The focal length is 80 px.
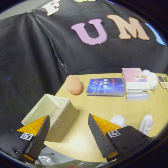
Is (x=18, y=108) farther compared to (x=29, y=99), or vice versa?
(x=29, y=99)

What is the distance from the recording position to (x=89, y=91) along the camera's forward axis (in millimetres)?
508

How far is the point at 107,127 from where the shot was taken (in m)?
0.091

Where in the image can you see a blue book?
(105,87)

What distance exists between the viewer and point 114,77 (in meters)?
0.598

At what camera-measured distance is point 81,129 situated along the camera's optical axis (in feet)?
1.073

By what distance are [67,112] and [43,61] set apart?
64.9 centimetres

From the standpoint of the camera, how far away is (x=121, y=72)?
0.758m

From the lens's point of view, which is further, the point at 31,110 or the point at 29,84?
the point at 29,84

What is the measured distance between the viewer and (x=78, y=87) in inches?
21.85

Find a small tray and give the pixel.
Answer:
(164, 81)

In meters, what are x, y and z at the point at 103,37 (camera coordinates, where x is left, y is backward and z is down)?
(-0.200, -0.557, -0.478)

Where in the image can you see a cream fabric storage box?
(55, 114)

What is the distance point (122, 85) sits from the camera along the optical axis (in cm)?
47.0

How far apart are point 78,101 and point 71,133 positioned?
249mm

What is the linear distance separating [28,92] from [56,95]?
272 millimetres

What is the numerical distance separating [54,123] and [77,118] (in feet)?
0.575

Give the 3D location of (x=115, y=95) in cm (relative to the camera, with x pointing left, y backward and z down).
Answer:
(-20.6, -45.9, 8.1)

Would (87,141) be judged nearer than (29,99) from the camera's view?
Yes

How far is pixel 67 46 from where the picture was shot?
71.5cm

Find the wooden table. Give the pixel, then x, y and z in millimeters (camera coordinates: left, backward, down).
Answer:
(104, 107), at (-123, -411, 150)
